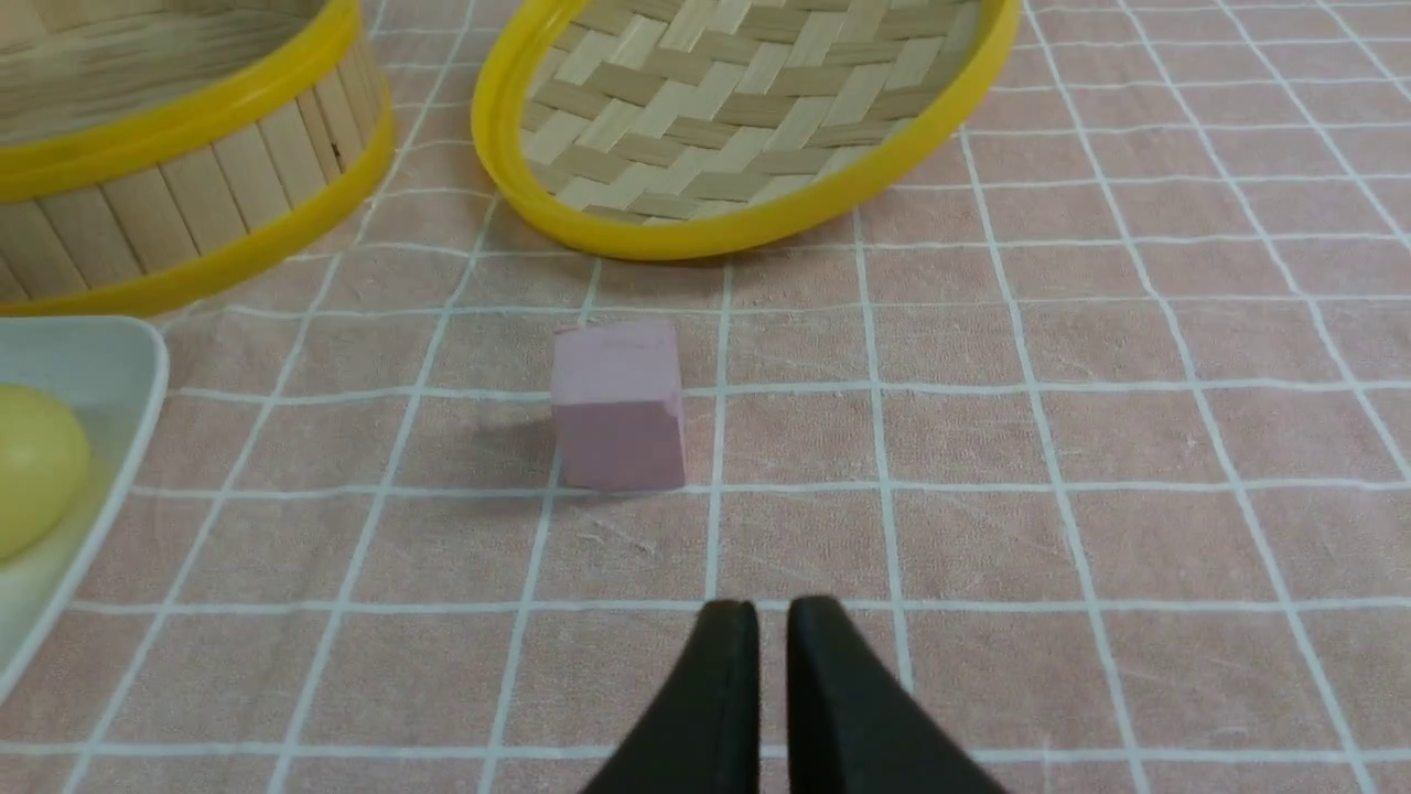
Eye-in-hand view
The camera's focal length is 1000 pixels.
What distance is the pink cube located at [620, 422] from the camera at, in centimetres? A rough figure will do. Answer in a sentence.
Looking through the camera, the pink cube located at [620, 422] is about 27 cm away.
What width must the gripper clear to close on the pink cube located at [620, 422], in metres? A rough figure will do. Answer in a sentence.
From the image, the width of the pink cube located at [620, 422] is estimated at 0.03 m.
